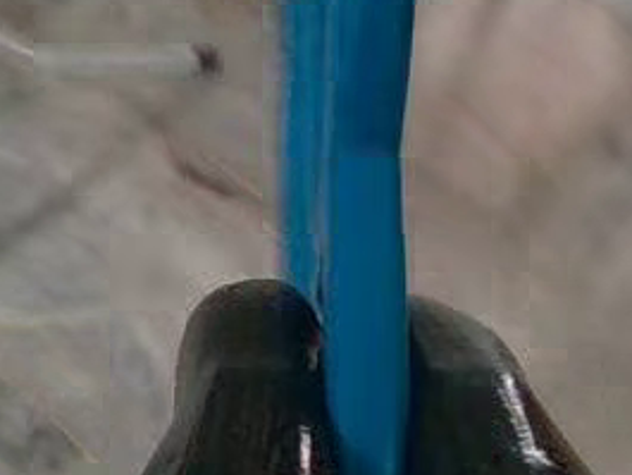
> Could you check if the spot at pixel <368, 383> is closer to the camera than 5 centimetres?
no
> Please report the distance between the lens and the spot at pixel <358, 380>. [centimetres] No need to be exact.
7 centimetres
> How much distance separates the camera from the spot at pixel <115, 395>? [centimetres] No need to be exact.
89 centimetres
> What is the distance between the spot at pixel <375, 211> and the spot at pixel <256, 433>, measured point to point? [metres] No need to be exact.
0.02 metres
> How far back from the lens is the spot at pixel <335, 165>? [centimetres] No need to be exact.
7 centimetres
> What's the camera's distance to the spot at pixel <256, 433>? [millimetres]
64 millimetres
